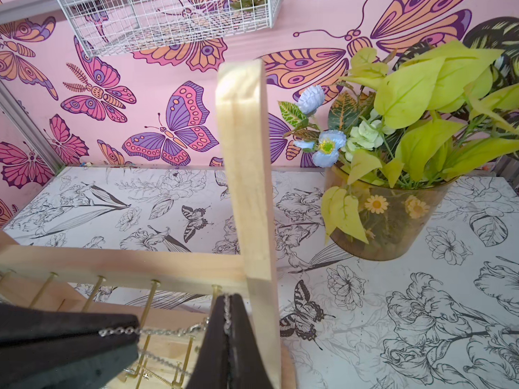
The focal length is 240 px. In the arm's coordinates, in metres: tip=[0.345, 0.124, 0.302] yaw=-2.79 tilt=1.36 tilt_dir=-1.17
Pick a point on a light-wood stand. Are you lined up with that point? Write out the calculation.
Light-wood stand: pixel (29, 274)
Where the gripper would land if lowered vertically: below the picture
Gap right in the picture ~ -0.157 m
Gap up in the picture ~ 0.049 m
Picture right, in the arm's axes = (cos(yaw), sin(yaw)) = (cos(-2.79), sin(-2.79)) = (-0.939, -0.344)
Picture up, in the arm's axes = (-sin(yaw), cos(yaw)) = (0.344, -0.939)
Move = gap right * picture right + gap up * picture up = -0.157 * (-0.939, -0.344) + 0.049 * (0.344, -0.939) = (0.164, 0.008) m
Target = tip + move = (0.345, 0.124) + (0.164, 0.008) = (0.509, 0.132) m
Distance to move = sqrt(0.164**2 + 0.008**2) = 0.164 m
Lined up (within 0.02 m)? 0.164 >= 0.02, so no
